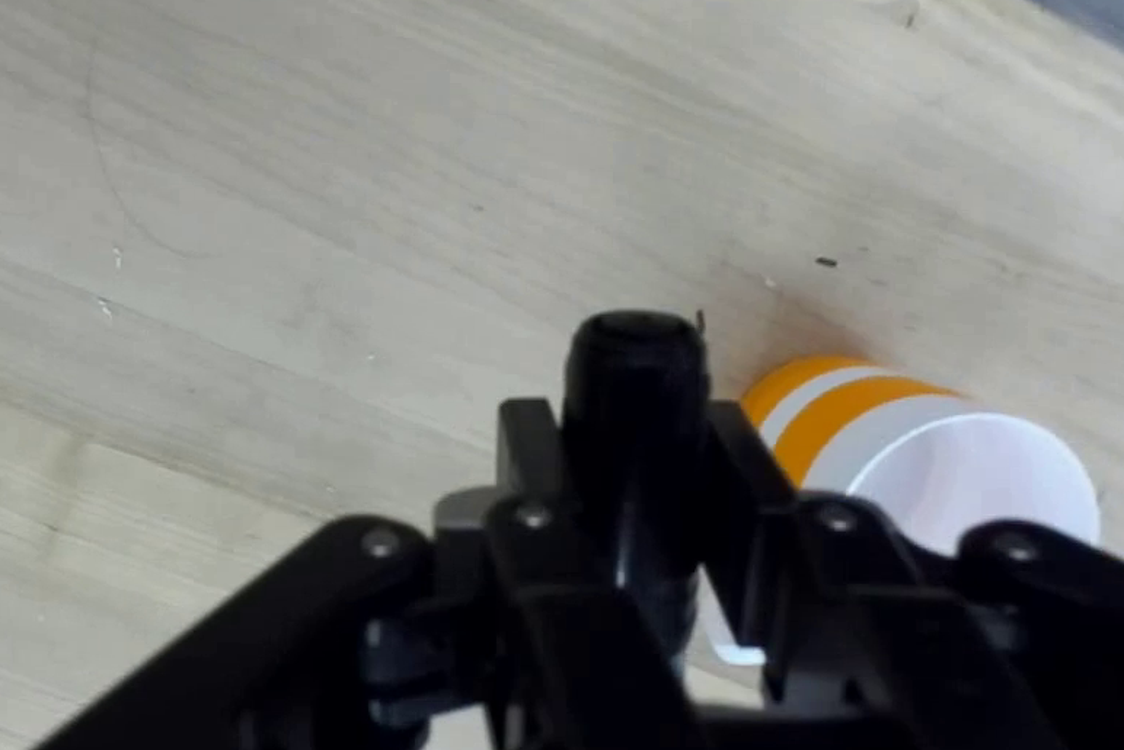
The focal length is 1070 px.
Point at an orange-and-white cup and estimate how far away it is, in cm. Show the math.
Position in the image: (875, 437)
Edges: (745, 395), (1100, 531)
Span in pixels = √((1100 - 745)² + (531 - 395)²) = 380 px
Physical span ≈ 10.1 cm
Distance = focal length × physical span / span in pixels = 1070 × 10.1 / 380 = 28.4 cm
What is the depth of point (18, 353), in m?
0.317
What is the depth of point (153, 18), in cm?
29.9
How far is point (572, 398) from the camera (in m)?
0.153
